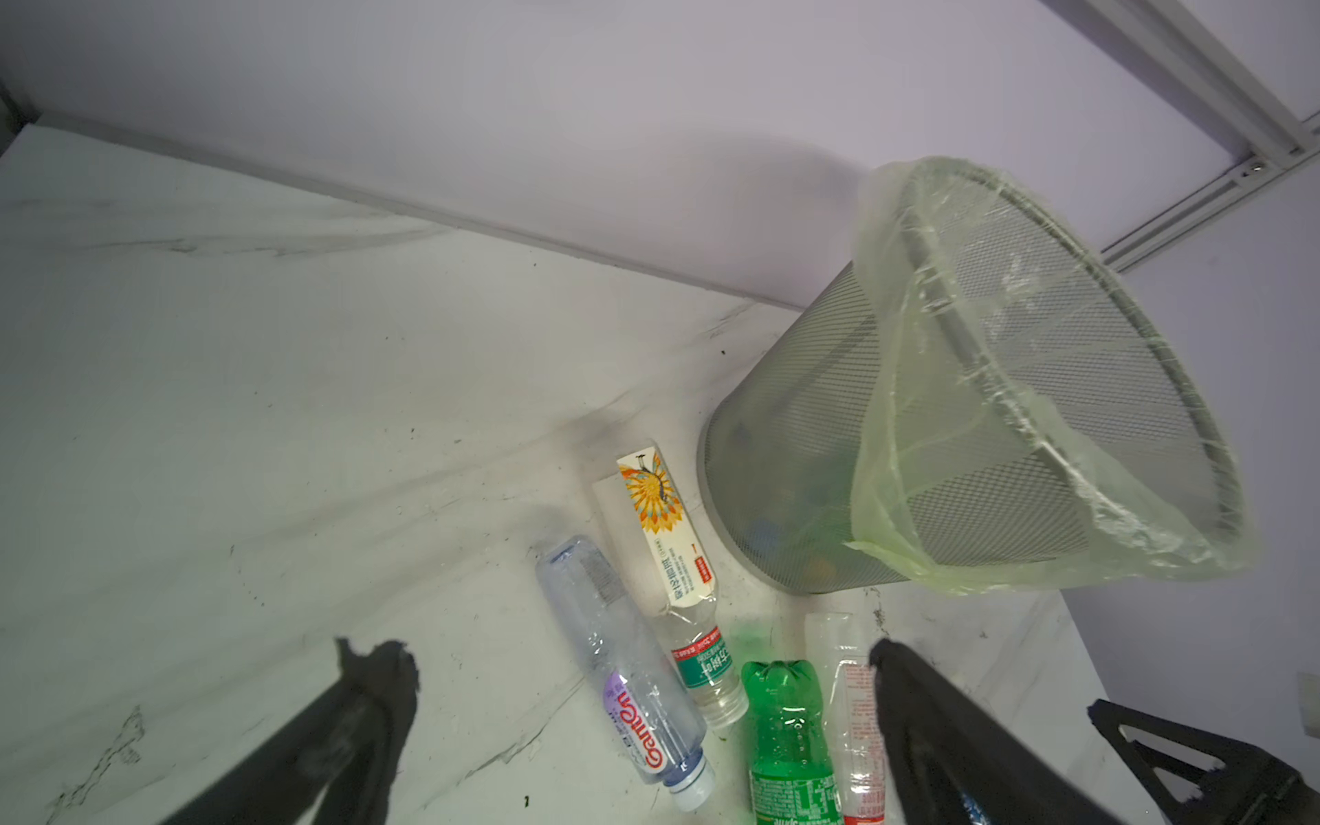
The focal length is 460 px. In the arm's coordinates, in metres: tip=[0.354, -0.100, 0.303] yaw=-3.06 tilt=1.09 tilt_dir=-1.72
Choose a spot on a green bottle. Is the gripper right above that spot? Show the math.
Green bottle: pixel (795, 797)
Spot straight below the gripper: (483, 710)
Gap right in the image ≈ 0.211 m
Gap up in the image ≈ -0.048 m
Image right, in the arm's axes = (cos(yaw), sin(yaw)) = (cos(-3.06), sin(-3.06)) = (-0.997, -0.082)
Image up, in the arm's axes = (-sin(yaw), cos(yaw)) = (0.082, -0.997)
Move = gap right * image right + gap up * image up = 0.211 * (-0.997, -0.082) + (-0.048) * (0.082, -0.997) = (-0.214, 0.031) m
Target = tip + move = (0.354, -0.100) + (-0.214, 0.031) = (0.140, -0.069) m
Length of the move = sqrt((-0.214)^2 + 0.031^2) = 0.216 m
Lined up (within 0.02 m)? 0.216 >= 0.02, so no
